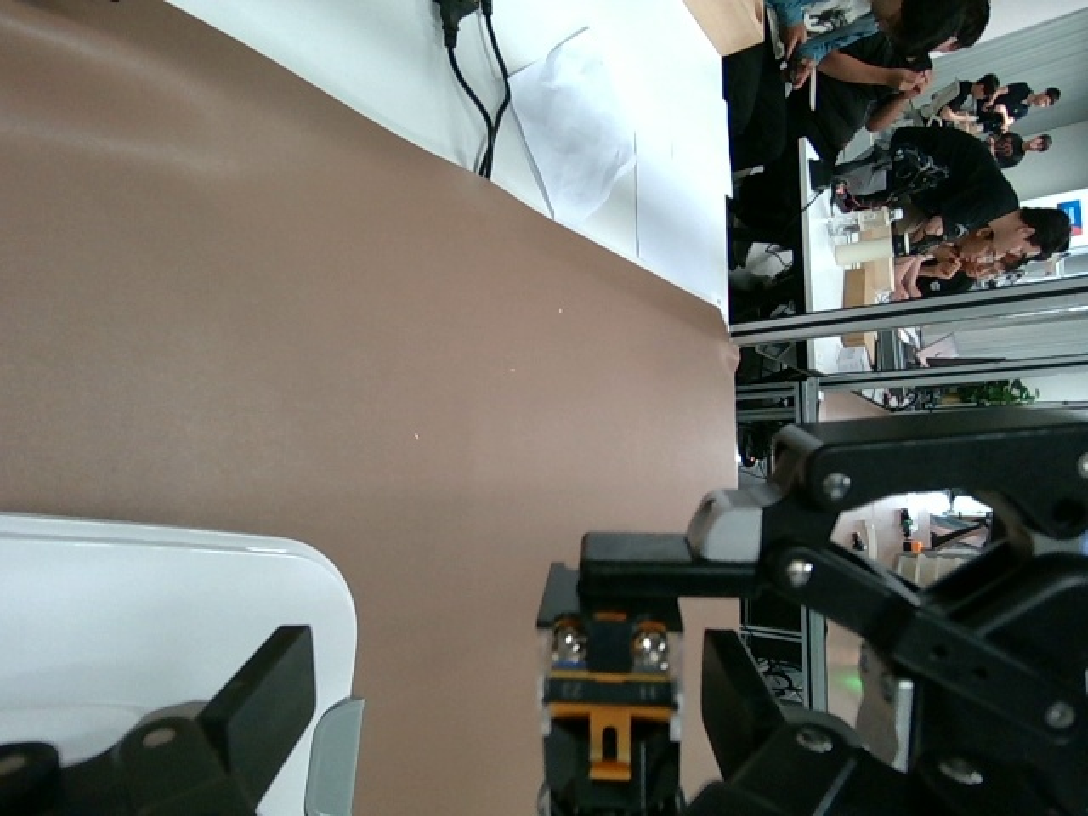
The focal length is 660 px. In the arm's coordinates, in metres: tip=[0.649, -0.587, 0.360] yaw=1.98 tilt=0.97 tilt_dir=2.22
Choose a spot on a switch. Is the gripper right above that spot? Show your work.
Switch: pixel (607, 714)
Spot straight below the gripper: (508, 664)
Offset right in the picture ~ 0.005 m
Offset up in the picture ~ -0.009 m
Picture right, in the arm's axes = (cos(yaw), sin(yaw)) = (cos(1.98), sin(1.98)) = (-0.398, 0.917)
Picture up, in the arm's axes = (-sin(yaw), cos(yaw)) = (-0.917, -0.398)
Move = offset right * picture right + offset up * picture up = 0.005 * (-0.398, 0.917) + (-0.009) * (-0.917, -0.398) = (0.006, 0.008) m
Target = tip + move = (0.649, -0.587) + (0.006, 0.008) = (0.655, -0.579) m
Length of the move = sqrt(0.006**2 + 0.008**2) = 0.010 m
Lined up (within 0.02 m)? 0.010 < 0.02, so yes
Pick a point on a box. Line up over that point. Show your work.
Box: pixel (136, 631)
Spot straight below the gripper: (508, 664)
Offset right in the picture ~ 0.000 m
Offset up in the picture ~ -0.014 m (as if seen from straight overhead; perspective puts the point's pixel above the landing spot)
Picture right, in the arm's axes = (cos(yaw), sin(yaw)) = (cos(1.98), sin(1.98)) = (-0.398, 0.917)
Picture up, in the arm's axes = (-sin(yaw), cos(yaw)) = (-0.917, -0.398)
Move = offset right * picture right + offset up * picture up = 0.000 * (-0.398, 0.917) + (-0.014) * (-0.917, -0.398) = (0.013, 0.006) m
Target = tip + move = (0.649, -0.587) + (0.013, 0.006) = (0.662, -0.581) m
Length of the move = sqrt(0.013**2 + 0.006**2) = 0.014 m
Lined up already (within 0.02 m)? 0.014 < 0.02, so yes
